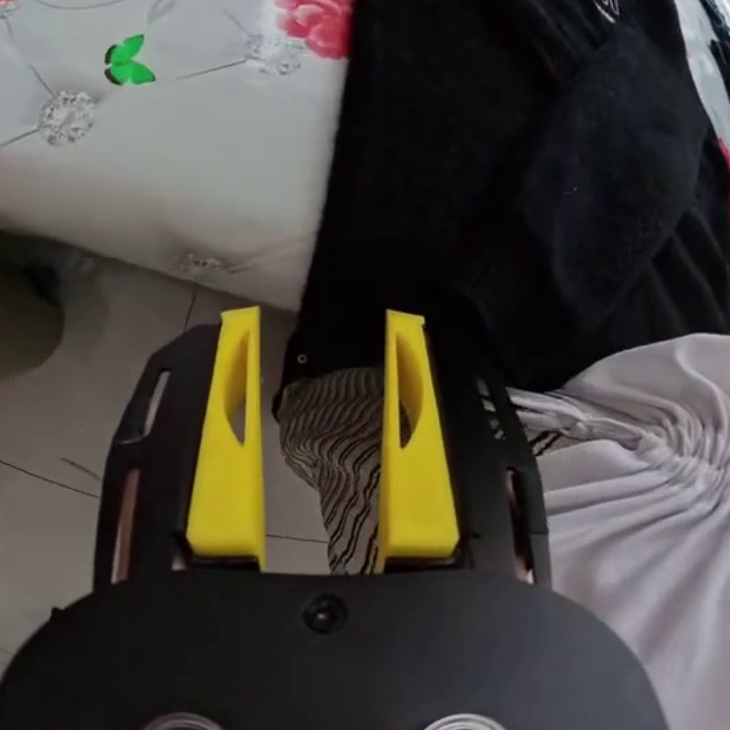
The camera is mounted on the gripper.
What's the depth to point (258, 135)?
About 0.216 metres.

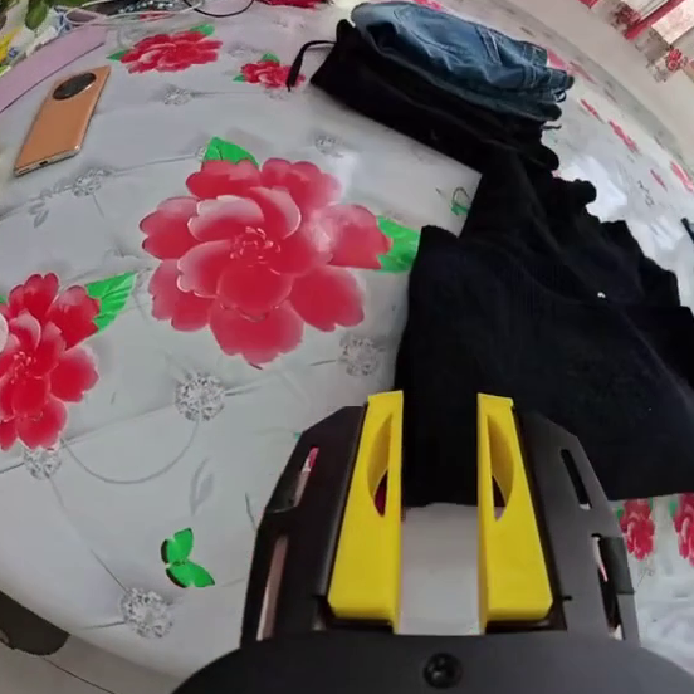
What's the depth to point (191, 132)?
About 0.387 metres.

